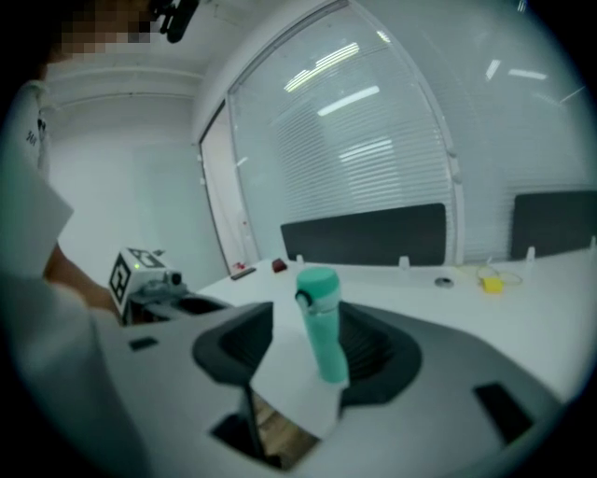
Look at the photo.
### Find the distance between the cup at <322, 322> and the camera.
approximately 165 mm

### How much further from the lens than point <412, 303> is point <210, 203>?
approximately 1372 mm

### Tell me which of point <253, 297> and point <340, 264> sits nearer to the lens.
point <253, 297>

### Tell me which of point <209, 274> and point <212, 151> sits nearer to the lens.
point <209, 274>

